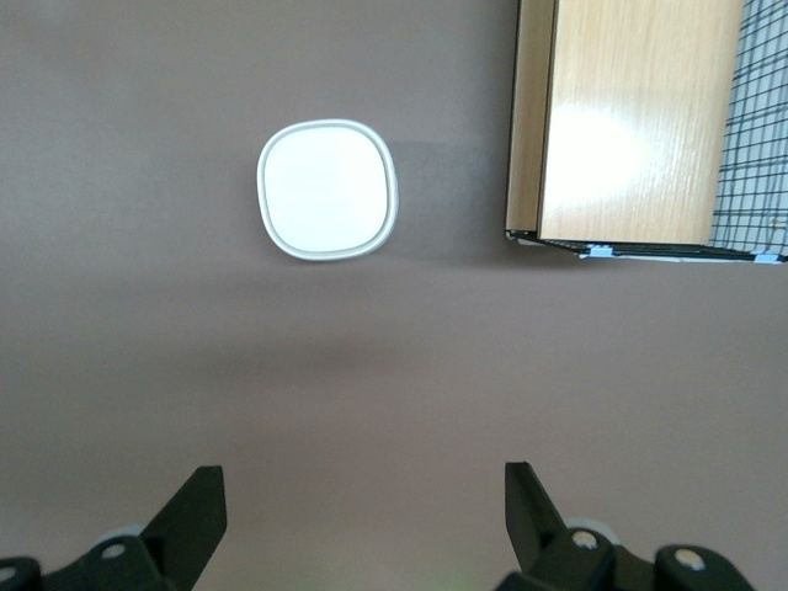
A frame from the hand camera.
Seen from the wrist camera, the lid is offset from the fingertips by 6.0 cm left.
The gripper's remaining advance to be level with the lid is 30.9 cm.
In the gripper frame, the vertical correction needed to align with the lid is 12.3 cm up.
